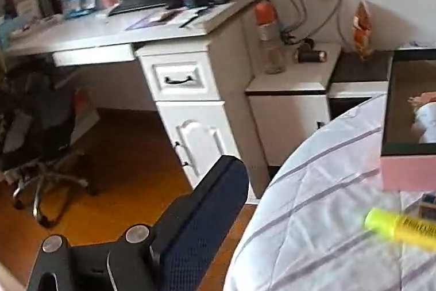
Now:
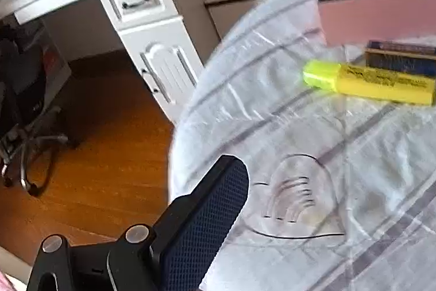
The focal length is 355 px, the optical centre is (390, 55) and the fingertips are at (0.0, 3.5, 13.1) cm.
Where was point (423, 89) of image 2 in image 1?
out of view
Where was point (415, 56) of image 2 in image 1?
out of view
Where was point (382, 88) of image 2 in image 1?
[434, 239]
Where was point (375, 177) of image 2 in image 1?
out of view
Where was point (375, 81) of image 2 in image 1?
[428, 233]
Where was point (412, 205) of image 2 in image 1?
out of view
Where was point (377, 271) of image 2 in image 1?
out of view
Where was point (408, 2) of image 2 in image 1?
out of view
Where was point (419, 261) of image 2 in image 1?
out of view
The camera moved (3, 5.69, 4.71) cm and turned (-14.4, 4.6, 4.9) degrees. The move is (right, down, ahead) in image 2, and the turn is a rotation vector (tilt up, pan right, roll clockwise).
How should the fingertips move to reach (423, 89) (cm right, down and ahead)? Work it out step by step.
In image 1: out of view, so can't triangulate
Estimated depth: about 24.6 cm
Right of the camera = (x - centre x) * depth / focal length = (423 - 390) * 24.6 / 355 = 2.3 cm
Down from the camera = (y - centre y) * depth / focal length = (89 - 55) * 24.6 / 355 = 2.4 cm
Offset = (right, down, depth) - fingertips = (2.3, 2.4, 24.6) - (0.0, 3.5, 13.1) = (2.3, -1.1, 11.5) cm
Between the fingers? no
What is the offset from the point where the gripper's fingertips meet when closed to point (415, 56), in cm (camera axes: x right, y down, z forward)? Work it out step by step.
In image 1: out of view, so can't triangulate
Estimated depth: about 26.7 cm
Right of the camera = (x - centre x) * depth / focal length = (415 - 390) * 26.7 / 355 = 1.9 cm
Down from the camera = (y - centre y) * depth / focal length = (56 - 55) * 26.7 / 355 = 0.1 cm
Offset = (right, down, depth) - fingertips = (1.9, 0.1, 26.7) - (0.0, 3.5, 13.1) = (1.9, -3.4, 13.6) cm
Between the fingers? no
